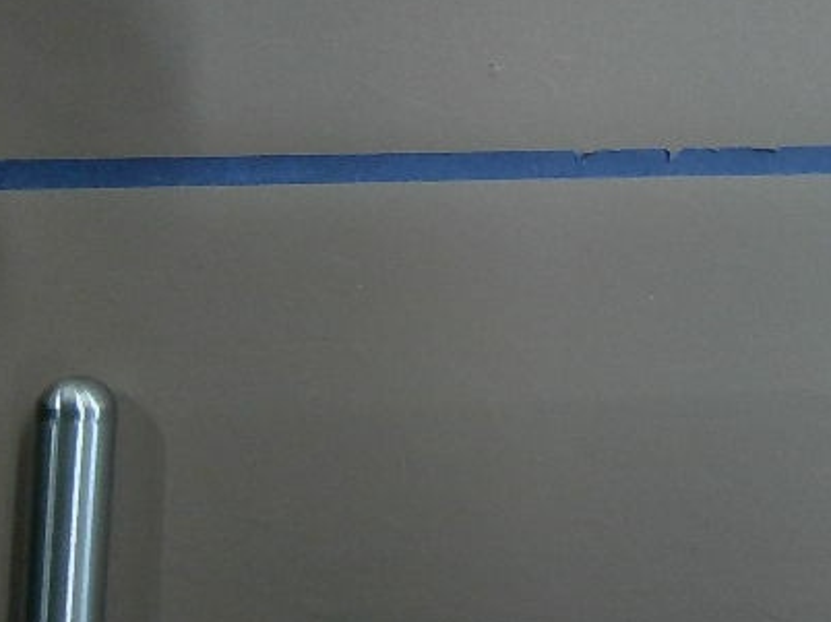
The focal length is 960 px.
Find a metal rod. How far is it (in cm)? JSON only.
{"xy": [75, 412], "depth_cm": 30.3}
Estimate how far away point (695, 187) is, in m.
0.331
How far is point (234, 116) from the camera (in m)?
0.323
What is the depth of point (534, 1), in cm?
32.8
